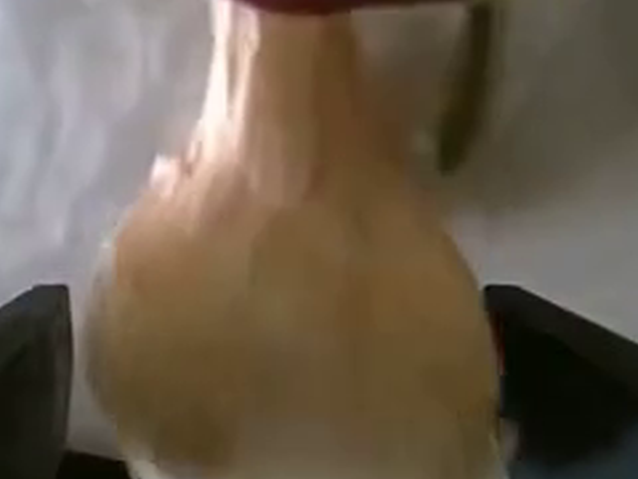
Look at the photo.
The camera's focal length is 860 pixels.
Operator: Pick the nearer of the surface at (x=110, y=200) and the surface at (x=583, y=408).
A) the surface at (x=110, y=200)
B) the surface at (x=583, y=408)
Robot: B) the surface at (x=583, y=408)
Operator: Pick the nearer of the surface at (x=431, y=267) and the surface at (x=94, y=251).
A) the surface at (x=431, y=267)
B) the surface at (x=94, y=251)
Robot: A) the surface at (x=431, y=267)
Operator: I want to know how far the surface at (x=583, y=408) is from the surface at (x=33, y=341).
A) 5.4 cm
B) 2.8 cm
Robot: A) 5.4 cm
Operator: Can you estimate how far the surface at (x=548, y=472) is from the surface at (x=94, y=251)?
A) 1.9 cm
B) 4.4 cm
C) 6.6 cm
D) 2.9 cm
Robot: C) 6.6 cm
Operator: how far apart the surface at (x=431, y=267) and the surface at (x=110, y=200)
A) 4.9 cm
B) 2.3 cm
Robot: A) 4.9 cm
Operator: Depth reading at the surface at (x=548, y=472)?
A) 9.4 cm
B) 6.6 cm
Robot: A) 9.4 cm
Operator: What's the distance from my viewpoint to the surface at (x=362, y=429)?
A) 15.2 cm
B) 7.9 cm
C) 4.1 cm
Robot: B) 7.9 cm
